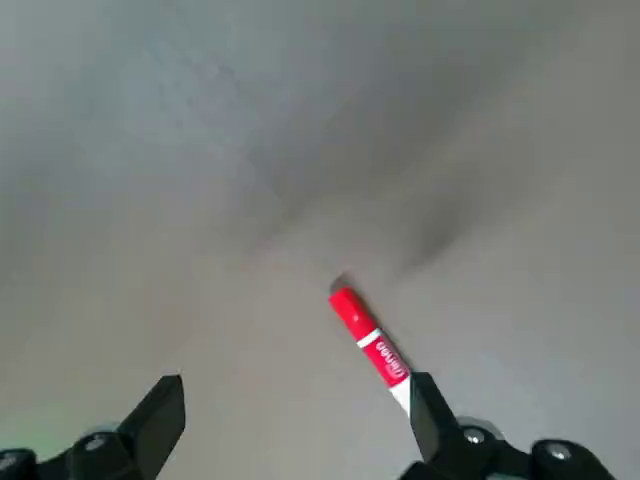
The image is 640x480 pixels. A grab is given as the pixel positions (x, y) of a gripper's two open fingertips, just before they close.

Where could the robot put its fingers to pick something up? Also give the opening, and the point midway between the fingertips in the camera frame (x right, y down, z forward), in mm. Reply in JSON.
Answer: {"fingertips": [[350, 357], [401, 324]], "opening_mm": 38, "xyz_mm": [33, 60, 233]}

